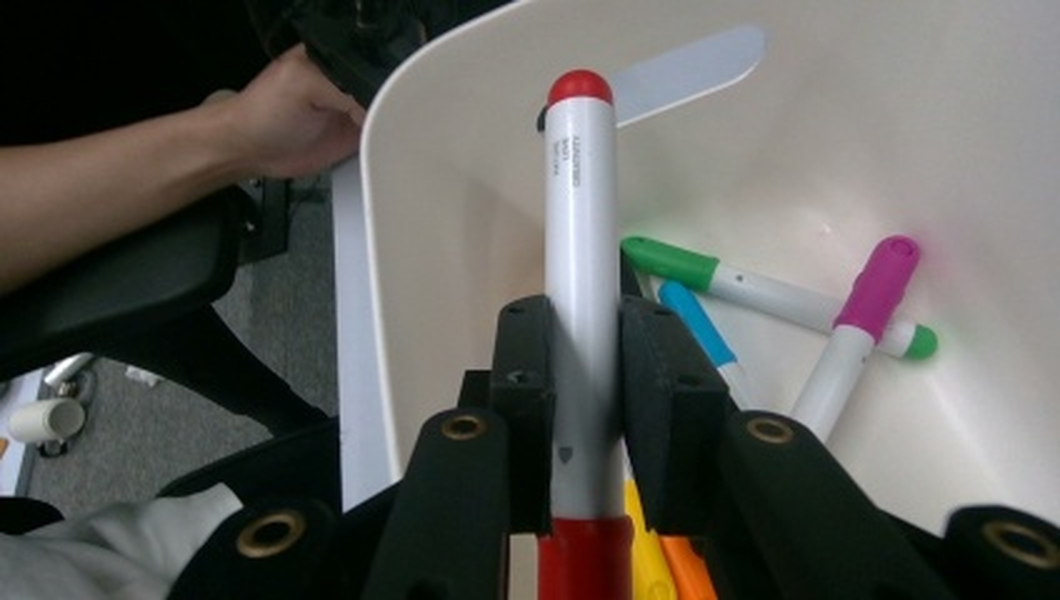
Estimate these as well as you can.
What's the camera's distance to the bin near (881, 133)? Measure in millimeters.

It's roughly 206 mm from the lens.

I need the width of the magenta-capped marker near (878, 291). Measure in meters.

It measures about 0.017 m.

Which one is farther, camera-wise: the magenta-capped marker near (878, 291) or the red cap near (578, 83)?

The magenta-capped marker, I'd say.

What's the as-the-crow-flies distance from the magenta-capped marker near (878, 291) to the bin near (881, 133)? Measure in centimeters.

Just about 6.0 cm.

